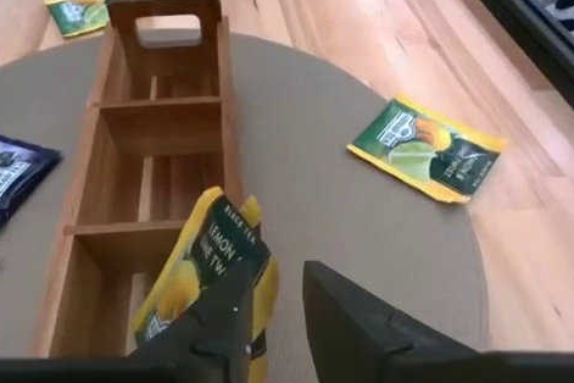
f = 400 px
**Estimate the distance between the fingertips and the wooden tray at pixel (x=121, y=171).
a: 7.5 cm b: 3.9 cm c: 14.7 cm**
c

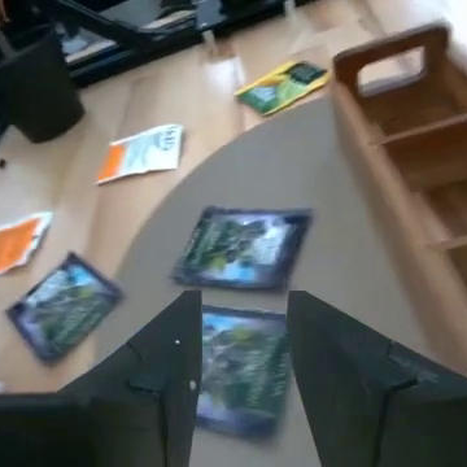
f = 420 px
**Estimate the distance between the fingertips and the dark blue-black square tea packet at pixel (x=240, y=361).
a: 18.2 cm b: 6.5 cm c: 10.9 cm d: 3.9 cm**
c

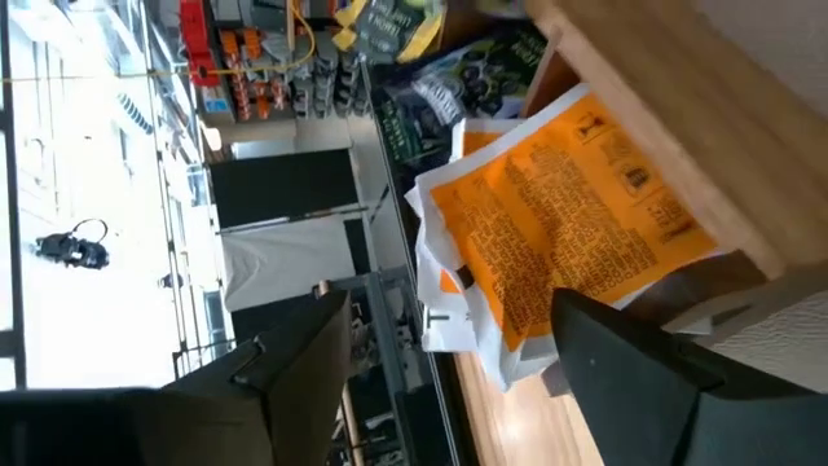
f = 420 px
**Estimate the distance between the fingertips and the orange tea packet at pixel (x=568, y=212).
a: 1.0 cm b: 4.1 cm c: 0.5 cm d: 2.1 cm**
b

